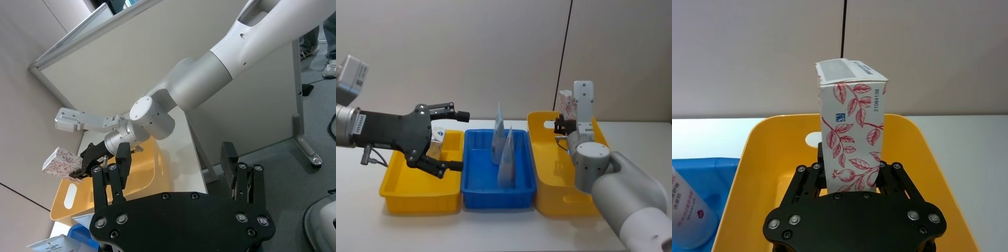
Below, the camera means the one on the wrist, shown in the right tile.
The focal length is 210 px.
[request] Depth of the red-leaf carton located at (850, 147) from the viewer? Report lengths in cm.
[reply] Approximately 12.2 cm.
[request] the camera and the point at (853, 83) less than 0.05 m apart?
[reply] Nope.
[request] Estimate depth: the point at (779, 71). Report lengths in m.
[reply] Approximately 0.356 m.
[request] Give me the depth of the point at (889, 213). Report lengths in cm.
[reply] Approximately 11.0 cm.
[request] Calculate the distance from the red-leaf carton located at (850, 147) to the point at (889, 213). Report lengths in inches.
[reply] Approximately 1.6 in.
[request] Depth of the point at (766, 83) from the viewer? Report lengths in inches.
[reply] Approximately 14.6 in.
